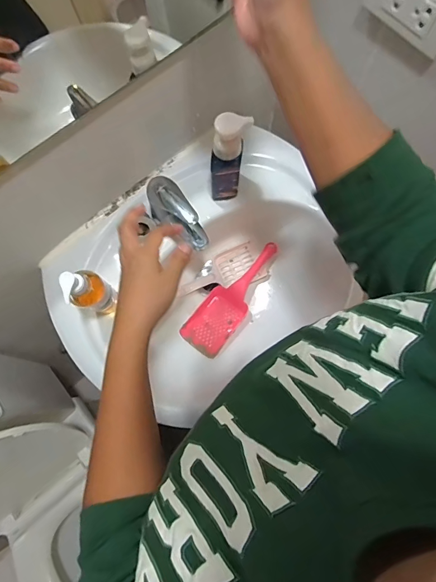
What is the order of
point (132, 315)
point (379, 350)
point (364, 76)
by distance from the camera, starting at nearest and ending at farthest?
point (379, 350) → point (132, 315) → point (364, 76)

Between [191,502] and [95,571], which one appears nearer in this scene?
[191,502]

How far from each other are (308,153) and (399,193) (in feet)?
0.285

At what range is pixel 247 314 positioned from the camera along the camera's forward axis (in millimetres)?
769

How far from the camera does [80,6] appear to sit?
1464 mm

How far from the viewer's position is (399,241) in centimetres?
32.4

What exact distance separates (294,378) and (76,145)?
21.90 inches

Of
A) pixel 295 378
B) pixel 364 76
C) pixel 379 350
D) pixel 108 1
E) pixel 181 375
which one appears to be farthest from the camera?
pixel 108 1

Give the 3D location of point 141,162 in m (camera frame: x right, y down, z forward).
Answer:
(-0.139, -0.233, 0.679)

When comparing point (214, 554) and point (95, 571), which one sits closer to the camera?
point (214, 554)

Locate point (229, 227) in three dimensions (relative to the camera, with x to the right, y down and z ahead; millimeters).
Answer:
(24, -134, 792)

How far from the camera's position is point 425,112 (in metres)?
0.531

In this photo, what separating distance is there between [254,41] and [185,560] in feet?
1.229

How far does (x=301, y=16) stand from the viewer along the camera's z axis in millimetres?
282

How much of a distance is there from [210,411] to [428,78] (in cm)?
51.2

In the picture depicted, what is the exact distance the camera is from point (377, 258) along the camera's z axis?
0.334m

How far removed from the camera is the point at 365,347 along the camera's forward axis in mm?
249

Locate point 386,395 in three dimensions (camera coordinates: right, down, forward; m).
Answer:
(0.100, 0.062, 0.222)

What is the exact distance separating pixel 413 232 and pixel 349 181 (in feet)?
0.233

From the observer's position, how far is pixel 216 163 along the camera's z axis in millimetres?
591

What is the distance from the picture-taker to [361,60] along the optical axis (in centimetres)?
54.5

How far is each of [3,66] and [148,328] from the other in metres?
0.432

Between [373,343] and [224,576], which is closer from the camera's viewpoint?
[224,576]
